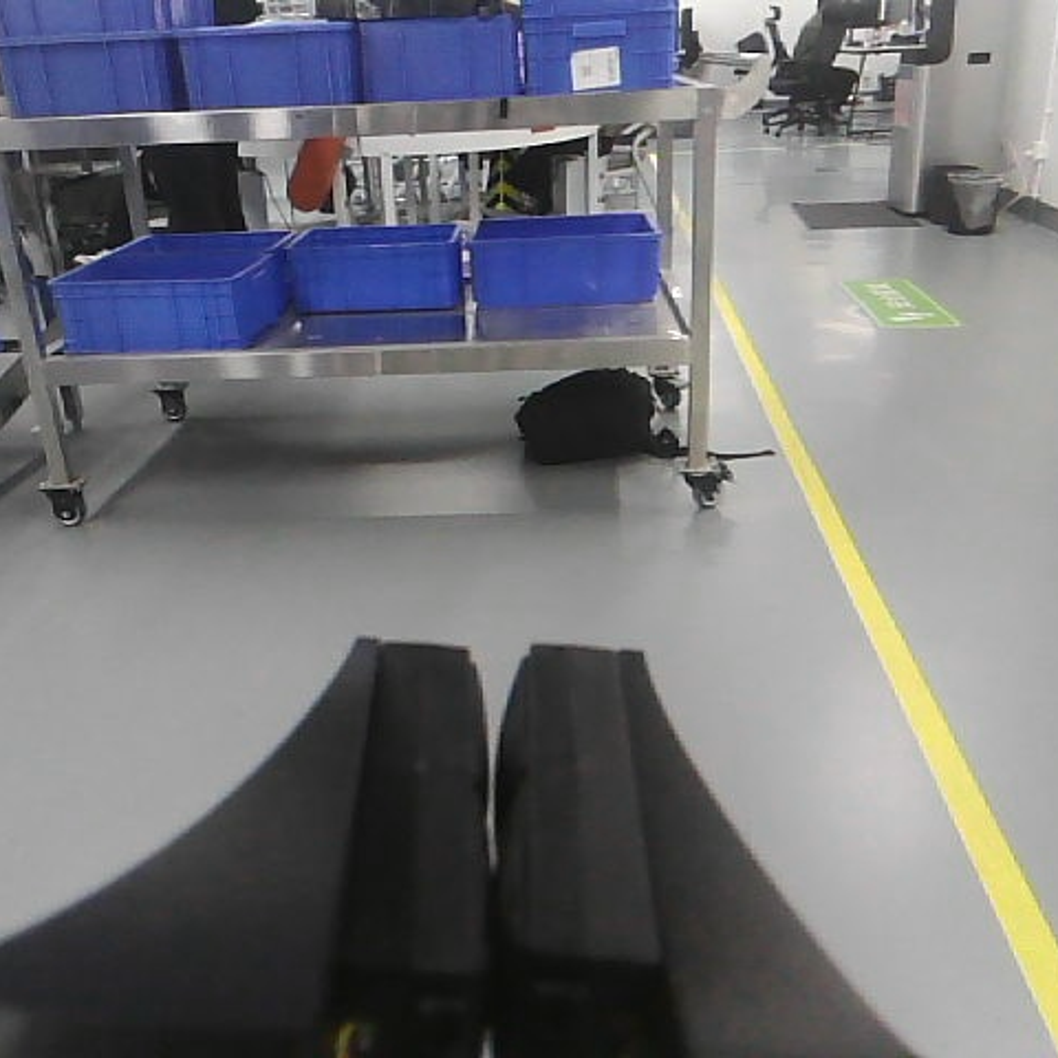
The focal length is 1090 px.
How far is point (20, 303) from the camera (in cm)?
223.4
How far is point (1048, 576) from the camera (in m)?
2.024
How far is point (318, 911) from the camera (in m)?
0.071
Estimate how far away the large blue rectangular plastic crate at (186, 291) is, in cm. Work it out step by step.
Actual size ≈ 51.6 cm
Edge pixels: (54, 296), (287, 288)
Size in pixels = √((287 − 54)² + (296 − 288)²) = 233 px
Depth = focal length × actual size / size in pixels = 1090 × 51.6 / 233 = 241.4 cm
